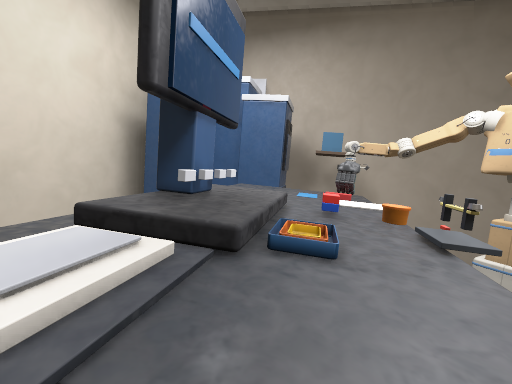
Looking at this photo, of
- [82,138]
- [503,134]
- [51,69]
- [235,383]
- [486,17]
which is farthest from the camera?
[486,17]

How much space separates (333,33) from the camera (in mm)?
3482

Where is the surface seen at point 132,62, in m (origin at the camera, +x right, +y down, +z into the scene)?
(-1.412, -1.481, 3.037)

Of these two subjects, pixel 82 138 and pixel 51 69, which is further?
pixel 82 138

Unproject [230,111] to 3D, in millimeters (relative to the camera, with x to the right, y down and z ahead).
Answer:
(-96, -303, 999)

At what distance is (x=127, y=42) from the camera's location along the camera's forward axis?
2931mm

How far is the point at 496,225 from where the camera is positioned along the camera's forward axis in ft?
4.36

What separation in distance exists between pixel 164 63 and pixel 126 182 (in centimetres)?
288.5

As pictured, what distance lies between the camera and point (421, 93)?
330.4 centimetres

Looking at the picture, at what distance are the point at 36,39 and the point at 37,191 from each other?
46.23 inches

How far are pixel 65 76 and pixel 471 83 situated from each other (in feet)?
14.16

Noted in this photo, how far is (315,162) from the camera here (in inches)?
144.65

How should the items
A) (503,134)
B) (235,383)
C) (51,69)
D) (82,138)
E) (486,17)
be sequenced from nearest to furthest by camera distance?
(235,383), (503,134), (51,69), (82,138), (486,17)

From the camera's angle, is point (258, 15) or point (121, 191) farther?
point (258, 15)

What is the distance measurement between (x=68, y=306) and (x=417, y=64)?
4.10 m

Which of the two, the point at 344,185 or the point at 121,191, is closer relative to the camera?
the point at 344,185

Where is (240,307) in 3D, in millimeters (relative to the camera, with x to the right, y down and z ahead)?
(-19, 138, 317)

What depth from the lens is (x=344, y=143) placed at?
3565mm

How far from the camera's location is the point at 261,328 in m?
0.28

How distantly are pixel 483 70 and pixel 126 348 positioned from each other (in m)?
4.33

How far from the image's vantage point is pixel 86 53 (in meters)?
2.46

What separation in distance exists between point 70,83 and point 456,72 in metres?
4.17

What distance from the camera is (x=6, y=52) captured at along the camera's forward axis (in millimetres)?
1855
